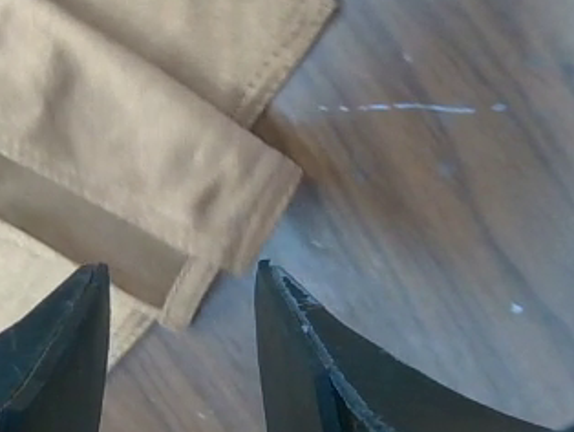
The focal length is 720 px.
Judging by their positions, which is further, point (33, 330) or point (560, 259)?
point (560, 259)

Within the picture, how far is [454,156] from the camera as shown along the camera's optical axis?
187 millimetres

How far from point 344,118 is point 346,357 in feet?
0.345

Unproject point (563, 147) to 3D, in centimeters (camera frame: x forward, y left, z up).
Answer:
(18.0, -6.5, 1.6)

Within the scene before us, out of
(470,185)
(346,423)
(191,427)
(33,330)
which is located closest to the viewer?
(346,423)

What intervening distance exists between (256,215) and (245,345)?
43 millimetres

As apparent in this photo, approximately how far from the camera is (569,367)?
196 millimetres

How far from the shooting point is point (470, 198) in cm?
18.9

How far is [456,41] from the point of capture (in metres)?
0.179

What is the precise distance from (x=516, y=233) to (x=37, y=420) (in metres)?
0.141

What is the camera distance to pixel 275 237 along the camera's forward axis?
0.206 meters

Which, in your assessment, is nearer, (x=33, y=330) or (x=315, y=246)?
(x=33, y=330)

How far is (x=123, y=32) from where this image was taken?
7.82 inches

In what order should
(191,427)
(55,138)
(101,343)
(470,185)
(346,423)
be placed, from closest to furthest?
(346,423)
(101,343)
(470,185)
(55,138)
(191,427)

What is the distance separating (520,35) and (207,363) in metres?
0.128

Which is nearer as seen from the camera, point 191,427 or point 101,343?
point 101,343

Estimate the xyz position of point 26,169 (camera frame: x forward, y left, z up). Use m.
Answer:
(0.216, 0.081, 0.015)

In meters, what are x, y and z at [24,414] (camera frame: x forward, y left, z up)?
(0.072, 0.027, -0.020)

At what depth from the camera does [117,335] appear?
8.99 inches

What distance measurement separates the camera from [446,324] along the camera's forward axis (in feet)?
0.659

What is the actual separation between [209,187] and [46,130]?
0.177ft

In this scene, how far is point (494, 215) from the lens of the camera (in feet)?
0.620

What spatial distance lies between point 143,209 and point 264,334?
89mm
